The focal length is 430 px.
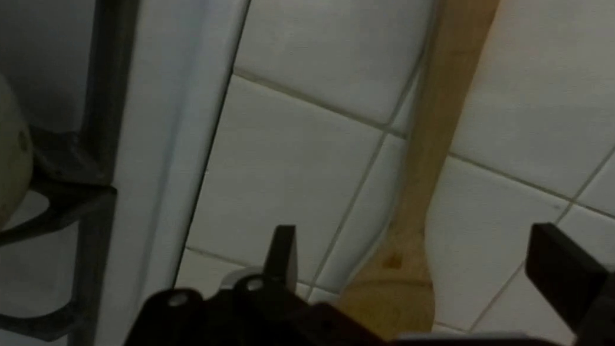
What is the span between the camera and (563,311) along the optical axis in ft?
0.426

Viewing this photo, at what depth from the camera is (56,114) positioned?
0.819 ft

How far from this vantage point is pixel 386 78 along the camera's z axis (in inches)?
8.13

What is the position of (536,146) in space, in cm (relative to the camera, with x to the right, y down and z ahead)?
(11.8, -1.4, 21.6)

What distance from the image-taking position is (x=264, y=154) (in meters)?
0.231

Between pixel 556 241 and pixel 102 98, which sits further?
pixel 102 98

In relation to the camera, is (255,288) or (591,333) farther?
(255,288)

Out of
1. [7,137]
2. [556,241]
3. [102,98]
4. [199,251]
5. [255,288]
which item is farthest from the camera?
[199,251]

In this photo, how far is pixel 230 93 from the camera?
0.713ft

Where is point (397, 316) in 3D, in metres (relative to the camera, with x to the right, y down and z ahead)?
(0.057, 0.091, 0.268)

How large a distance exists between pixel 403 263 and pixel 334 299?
0.185ft

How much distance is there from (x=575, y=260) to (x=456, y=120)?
9.9 cm

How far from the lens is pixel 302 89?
8.38 inches

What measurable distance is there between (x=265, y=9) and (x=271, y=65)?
0.082ft

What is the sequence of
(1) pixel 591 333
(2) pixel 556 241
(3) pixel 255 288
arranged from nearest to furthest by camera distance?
(1) pixel 591 333 < (3) pixel 255 288 < (2) pixel 556 241

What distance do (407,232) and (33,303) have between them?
0.867 ft

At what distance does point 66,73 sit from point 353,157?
0.156 metres

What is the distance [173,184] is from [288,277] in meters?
0.140

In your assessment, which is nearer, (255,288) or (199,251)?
(255,288)

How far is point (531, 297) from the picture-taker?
263mm

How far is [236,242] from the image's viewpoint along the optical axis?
0.856 ft

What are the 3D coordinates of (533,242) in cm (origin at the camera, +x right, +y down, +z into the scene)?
(8.1, 2.5, 15.0)

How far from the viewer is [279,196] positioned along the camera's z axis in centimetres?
24.3
